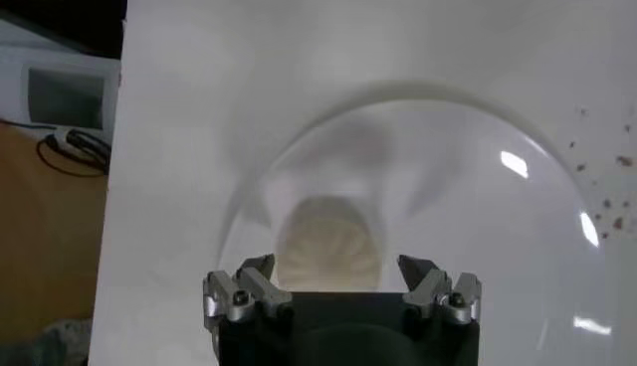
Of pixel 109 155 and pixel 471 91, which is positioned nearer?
pixel 471 91

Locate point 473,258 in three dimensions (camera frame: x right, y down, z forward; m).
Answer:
(0.129, 0.063, 0.276)

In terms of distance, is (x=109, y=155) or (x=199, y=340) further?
(x=109, y=155)

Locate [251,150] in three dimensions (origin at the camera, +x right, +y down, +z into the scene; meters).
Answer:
(-0.058, -0.028, 0.268)

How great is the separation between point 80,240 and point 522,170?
3.685 ft

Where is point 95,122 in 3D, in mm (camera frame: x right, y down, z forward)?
(-537, -145, 764)

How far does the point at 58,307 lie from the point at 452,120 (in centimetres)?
118.6

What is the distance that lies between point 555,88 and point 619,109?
6.2cm

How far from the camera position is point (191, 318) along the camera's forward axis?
0.866 ft

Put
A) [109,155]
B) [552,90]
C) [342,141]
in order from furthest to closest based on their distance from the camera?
[109,155] → [552,90] → [342,141]

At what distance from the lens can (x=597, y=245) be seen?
0.876ft

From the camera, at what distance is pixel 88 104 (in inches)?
29.85

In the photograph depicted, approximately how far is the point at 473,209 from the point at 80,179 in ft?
3.475

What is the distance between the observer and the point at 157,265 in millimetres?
263

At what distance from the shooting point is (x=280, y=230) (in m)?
0.260

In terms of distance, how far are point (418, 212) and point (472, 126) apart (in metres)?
0.080

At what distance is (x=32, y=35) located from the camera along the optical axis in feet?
2.351

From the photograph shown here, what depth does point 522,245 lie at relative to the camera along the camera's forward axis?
10.84 inches

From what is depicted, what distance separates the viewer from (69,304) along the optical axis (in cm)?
94.8

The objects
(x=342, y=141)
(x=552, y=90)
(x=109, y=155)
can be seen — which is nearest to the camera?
(x=342, y=141)

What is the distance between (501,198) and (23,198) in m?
1.200

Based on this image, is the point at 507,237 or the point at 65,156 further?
the point at 65,156

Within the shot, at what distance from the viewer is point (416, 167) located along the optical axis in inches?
10.53
